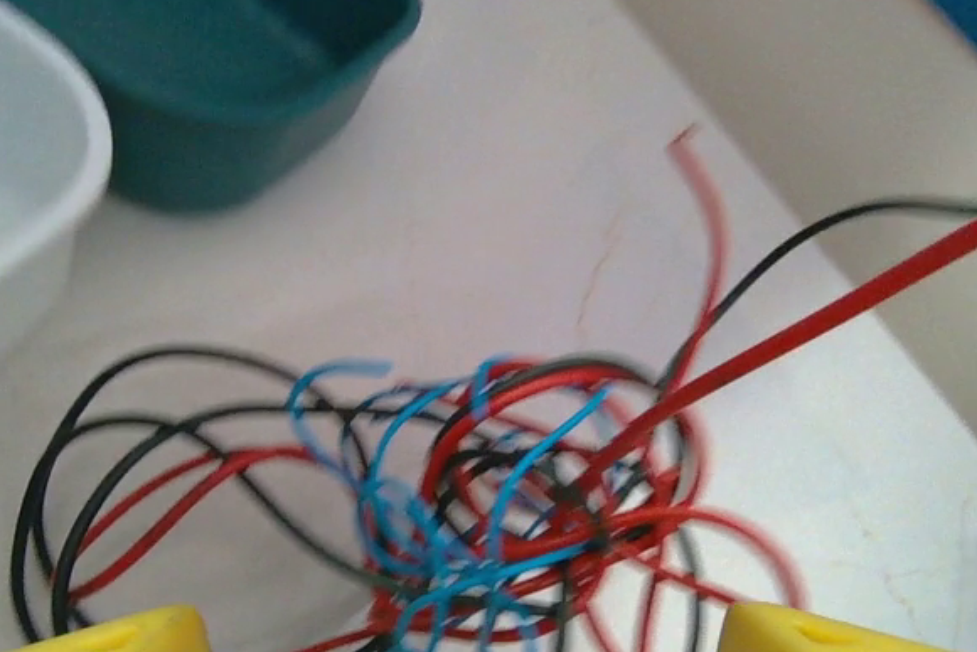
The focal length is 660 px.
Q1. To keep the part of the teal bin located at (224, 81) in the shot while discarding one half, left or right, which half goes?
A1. right

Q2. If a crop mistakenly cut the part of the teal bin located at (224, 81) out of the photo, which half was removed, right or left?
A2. left

